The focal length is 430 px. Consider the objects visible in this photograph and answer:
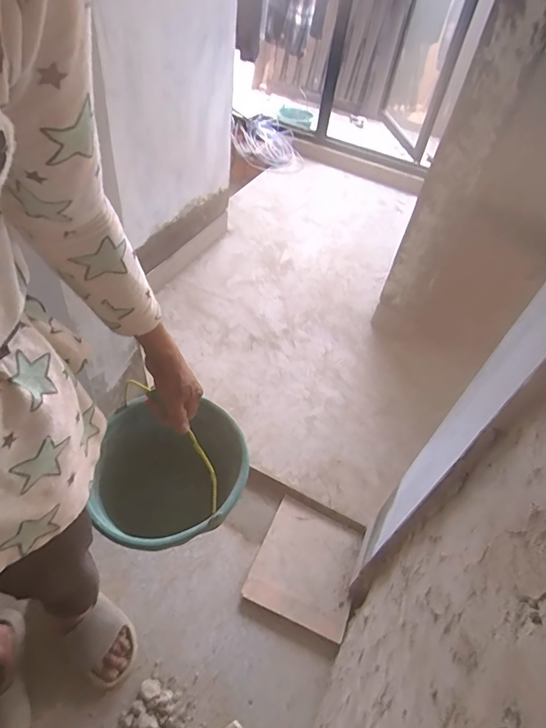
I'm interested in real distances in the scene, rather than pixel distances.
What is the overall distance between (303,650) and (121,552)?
482mm

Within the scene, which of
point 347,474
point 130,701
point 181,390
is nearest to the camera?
point 181,390

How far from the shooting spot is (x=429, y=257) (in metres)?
1.37

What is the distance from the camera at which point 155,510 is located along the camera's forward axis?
3.447ft

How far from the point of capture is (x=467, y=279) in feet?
4.25

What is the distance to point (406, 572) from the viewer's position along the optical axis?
685mm

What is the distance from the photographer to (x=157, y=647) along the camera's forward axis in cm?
93.3

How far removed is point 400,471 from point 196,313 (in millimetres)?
861

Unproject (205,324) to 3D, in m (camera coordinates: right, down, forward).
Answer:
(-0.237, -0.137, 1.521)

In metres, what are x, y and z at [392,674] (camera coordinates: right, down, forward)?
(0.149, 0.387, 0.542)

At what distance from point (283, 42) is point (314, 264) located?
4.793 feet

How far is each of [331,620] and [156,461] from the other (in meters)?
0.55

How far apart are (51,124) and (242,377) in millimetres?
1174

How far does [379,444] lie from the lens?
4.211ft

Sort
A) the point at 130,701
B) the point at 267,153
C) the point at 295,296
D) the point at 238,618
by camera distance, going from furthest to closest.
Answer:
the point at 267,153
the point at 295,296
the point at 238,618
the point at 130,701

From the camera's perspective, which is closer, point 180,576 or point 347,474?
point 180,576

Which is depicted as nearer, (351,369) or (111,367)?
(111,367)

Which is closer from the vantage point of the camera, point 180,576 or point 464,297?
point 180,576

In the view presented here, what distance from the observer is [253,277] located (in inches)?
70.07

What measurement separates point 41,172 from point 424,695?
0.57 m

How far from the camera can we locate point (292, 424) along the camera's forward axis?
1.34 meters

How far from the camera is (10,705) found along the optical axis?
79.9 cm

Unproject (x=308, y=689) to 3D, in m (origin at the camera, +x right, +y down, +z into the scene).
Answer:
(0.074, 0.682, 0.911)
